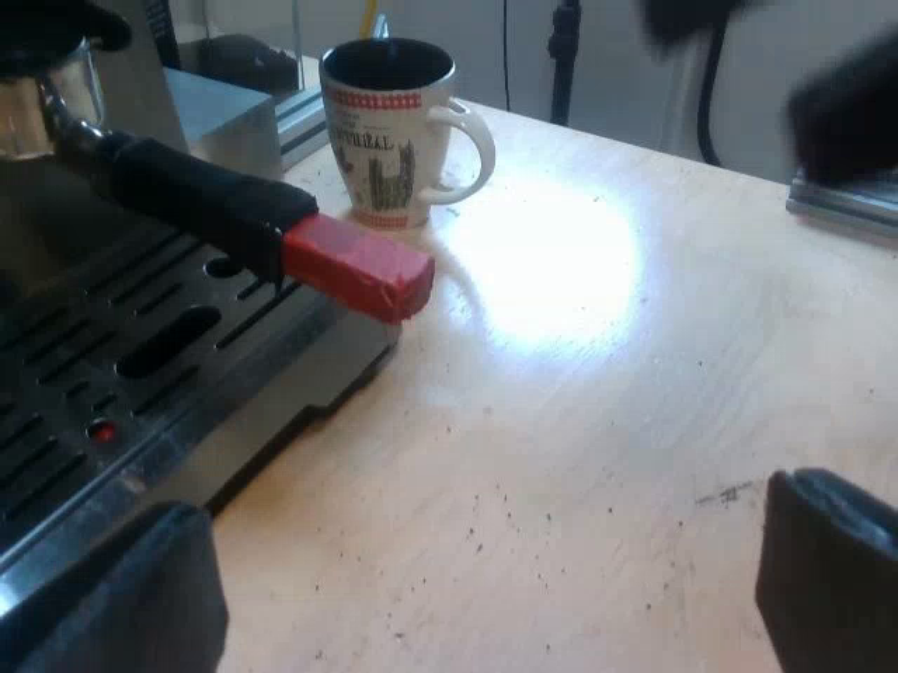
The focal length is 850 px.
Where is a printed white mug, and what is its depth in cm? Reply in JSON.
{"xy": [393, 126], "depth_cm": 49.7}
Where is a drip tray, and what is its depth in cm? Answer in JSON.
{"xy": [141, 351], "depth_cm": 37.5}
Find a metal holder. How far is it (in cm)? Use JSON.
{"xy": [44, 105], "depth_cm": 30.3}
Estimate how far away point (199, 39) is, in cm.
68.0
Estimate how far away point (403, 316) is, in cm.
27.2
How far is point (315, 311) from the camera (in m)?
0.401
